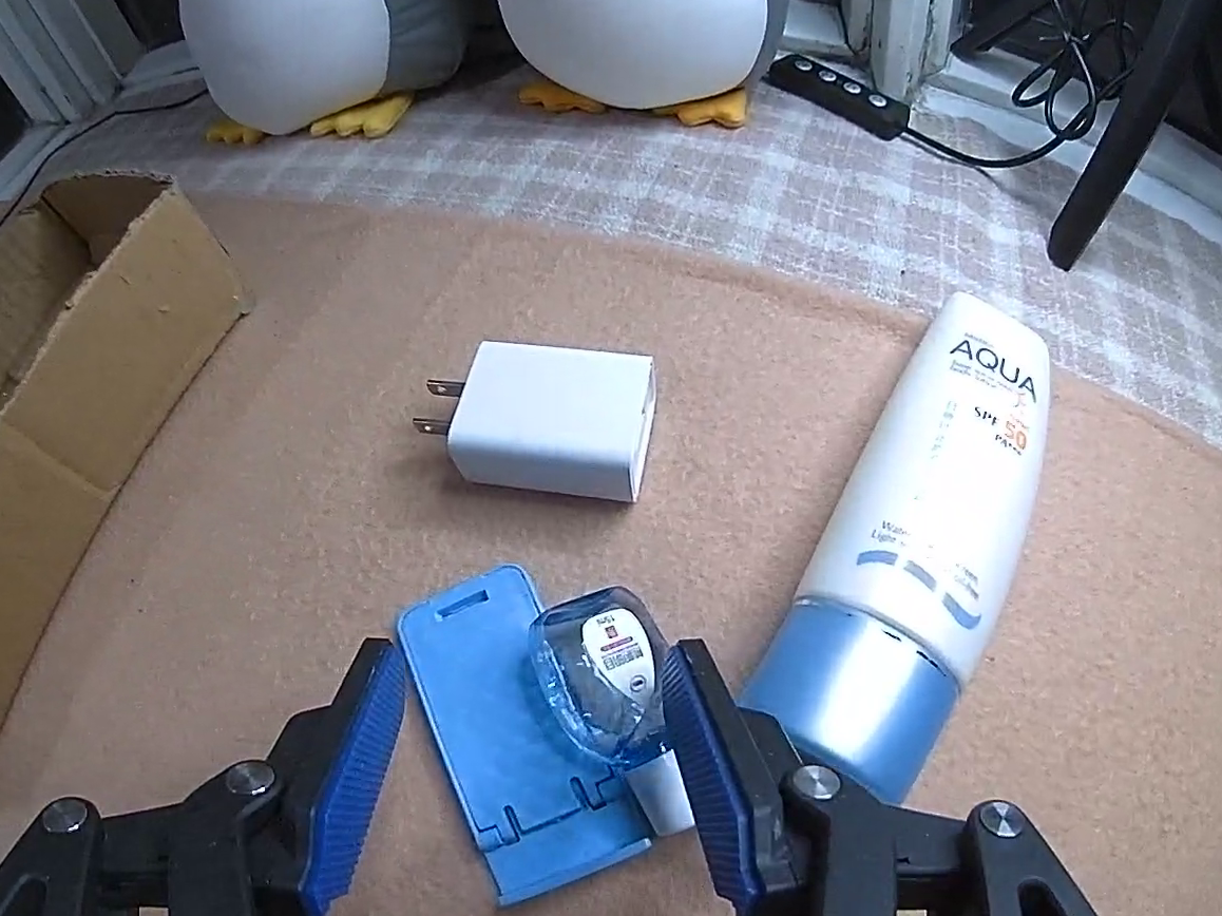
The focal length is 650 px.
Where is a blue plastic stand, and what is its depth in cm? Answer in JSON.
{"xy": [518, 746], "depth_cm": 14.0}
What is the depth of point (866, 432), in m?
0.162
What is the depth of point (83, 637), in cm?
18.4
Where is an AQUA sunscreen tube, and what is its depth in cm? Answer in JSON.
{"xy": [919, 535], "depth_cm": 11.9}
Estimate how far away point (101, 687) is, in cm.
17.4
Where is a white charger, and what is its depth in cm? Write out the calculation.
Location: (555, 435)
Endpoints: (454, 406), (651, 431)
Size in the image = sqrt((651 - 454)**2 + (431 - 406)**2) = 199 px
Physical size ~ 5.0 cm
Depth = focal length * physical size / size in the image = 650 * 5.0 / 199 = 16.3 cm
